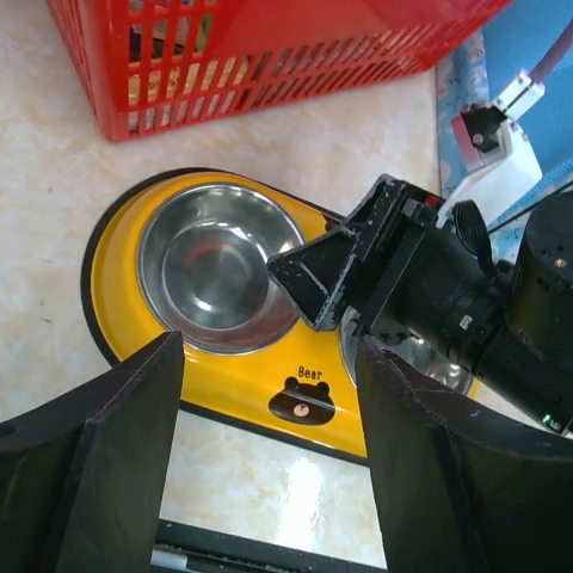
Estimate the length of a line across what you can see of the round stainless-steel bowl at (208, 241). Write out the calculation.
Physical span ≈ 13.7 cm
Edge pixels: (213, 353), (224, 184)
Span in pixels = √((224 − 213)² + (353 − 184)²) = 169 px
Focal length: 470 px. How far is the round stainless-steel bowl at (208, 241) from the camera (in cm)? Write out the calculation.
Depth = focal length × physical span ÷ span in pixels = 470 × 13.7 ÷ 169 = 38.1 cm
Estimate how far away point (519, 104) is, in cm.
24.1
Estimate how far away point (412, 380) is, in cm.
10.4
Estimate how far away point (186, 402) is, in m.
0.363
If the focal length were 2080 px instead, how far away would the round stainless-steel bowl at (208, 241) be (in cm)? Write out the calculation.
Depth = focal length × physical span ÷ span in pixels = 2080 × 13.7 ÷ 169 = 168.6 cm
